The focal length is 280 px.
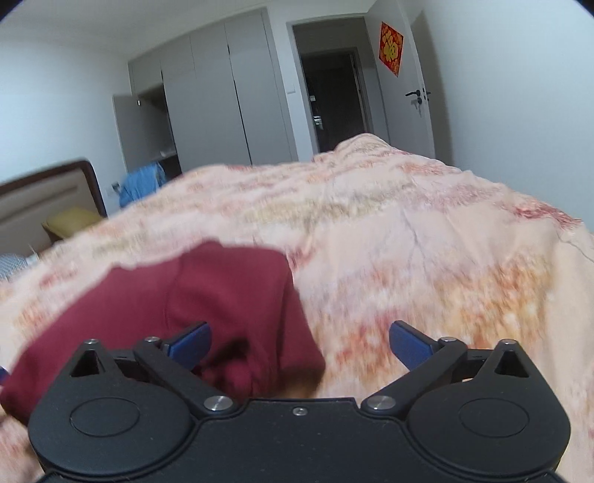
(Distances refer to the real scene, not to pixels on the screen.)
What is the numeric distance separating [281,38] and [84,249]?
2.820m

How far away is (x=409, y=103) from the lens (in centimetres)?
200.4

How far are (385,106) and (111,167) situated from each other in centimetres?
293.2

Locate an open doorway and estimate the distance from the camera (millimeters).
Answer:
(330, 97), 3840 millimeters

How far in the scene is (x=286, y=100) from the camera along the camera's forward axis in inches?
100.82

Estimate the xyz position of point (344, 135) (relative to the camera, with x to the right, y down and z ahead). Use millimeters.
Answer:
(668, -1914, 4069)

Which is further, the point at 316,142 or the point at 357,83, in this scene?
the point at 357,83

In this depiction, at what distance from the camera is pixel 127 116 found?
247.1 cm

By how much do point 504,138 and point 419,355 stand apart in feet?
6.728

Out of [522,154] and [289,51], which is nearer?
[522,154]

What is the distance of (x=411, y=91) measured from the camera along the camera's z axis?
1.904 metres

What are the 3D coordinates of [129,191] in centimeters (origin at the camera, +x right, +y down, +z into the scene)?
(-175.5, -66.1, 238.6)

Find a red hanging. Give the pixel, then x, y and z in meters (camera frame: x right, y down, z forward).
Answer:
(390, 48), at (0.807, -1.890, 1.913)

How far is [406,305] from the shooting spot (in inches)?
8.55

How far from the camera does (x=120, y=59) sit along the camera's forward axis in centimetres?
220.8

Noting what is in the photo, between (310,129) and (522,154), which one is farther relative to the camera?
(310,129)

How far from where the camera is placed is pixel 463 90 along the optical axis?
166.0cm

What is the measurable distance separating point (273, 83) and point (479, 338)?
9.865 feet

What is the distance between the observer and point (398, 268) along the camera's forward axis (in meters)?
0.270
